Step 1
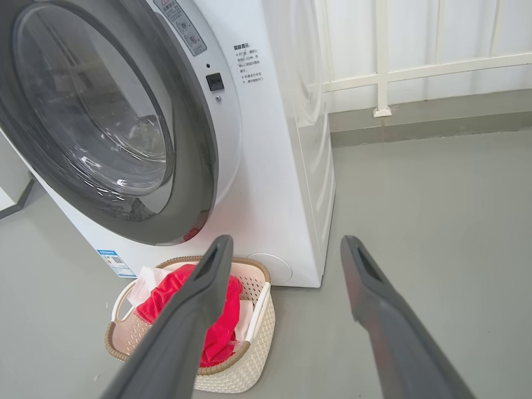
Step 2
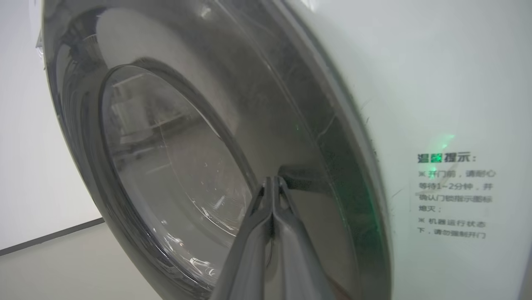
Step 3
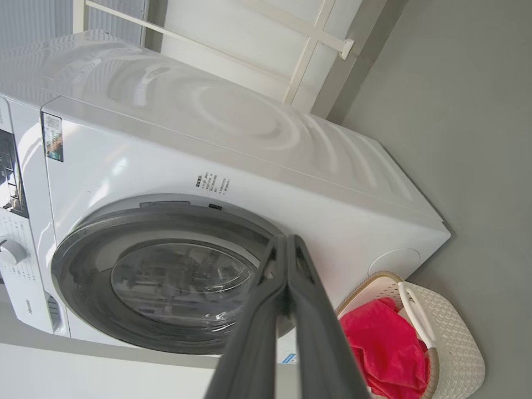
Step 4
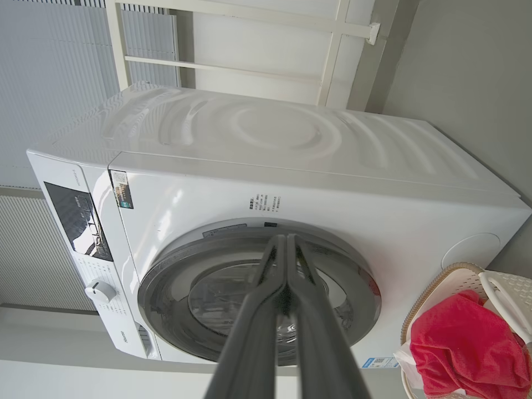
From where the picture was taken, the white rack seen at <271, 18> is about 114.6 centimeters away.
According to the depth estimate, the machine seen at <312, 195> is 42.9 centimeters from the camera.
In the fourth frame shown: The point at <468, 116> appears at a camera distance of 66.2 centimeters.
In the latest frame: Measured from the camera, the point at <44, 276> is 188.5 centimeters away.
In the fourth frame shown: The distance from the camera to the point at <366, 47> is 120.1 centimeters.
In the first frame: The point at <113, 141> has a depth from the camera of 57.6 centimeters.
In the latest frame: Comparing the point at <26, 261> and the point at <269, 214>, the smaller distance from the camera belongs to the point at <269, 214>.
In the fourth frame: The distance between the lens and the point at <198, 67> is 130.7 centimeters.
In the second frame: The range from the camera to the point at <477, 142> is 7.1 centimeters.
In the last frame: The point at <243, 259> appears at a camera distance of 47.9 centimeters.
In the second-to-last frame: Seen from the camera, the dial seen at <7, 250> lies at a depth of 48.8 centimeters.
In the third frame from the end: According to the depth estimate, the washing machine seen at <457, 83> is 7.1 centimeters from the camera.
